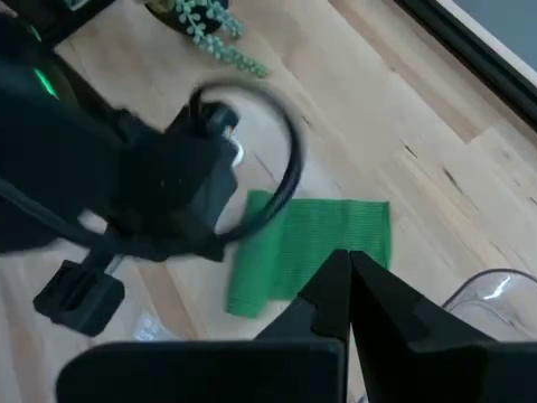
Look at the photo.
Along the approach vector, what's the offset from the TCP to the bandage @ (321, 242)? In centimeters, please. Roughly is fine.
22
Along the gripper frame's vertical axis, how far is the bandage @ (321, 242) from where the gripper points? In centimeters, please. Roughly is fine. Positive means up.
-10
